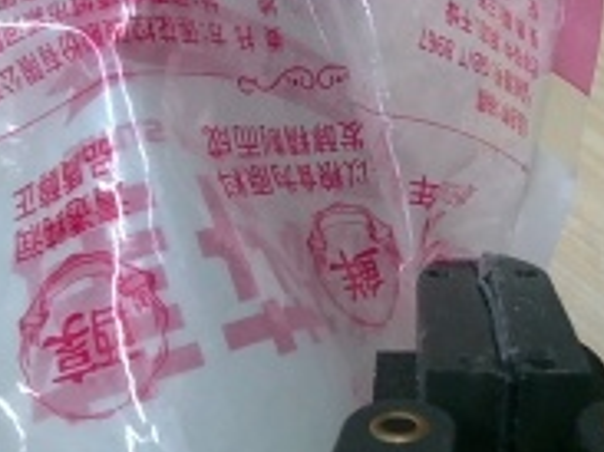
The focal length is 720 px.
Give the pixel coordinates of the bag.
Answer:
(146,202)

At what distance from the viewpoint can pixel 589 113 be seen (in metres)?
0.297

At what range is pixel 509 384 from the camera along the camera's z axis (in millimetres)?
79

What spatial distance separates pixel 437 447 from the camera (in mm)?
68

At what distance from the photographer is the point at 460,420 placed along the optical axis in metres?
0.080

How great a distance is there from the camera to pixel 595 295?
24.9 cm
